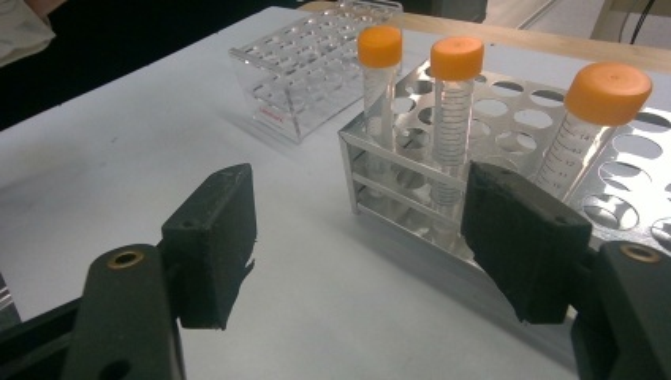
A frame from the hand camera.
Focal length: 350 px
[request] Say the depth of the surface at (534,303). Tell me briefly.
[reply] The surface at (534,303) sits about 7.5 centimeters away.
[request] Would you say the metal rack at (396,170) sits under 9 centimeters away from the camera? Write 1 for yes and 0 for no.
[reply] 0
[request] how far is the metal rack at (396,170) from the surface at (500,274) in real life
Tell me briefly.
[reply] I get 11.7 centimeters.
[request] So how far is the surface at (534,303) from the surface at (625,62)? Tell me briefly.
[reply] They're about 44.0 centimeters apart.
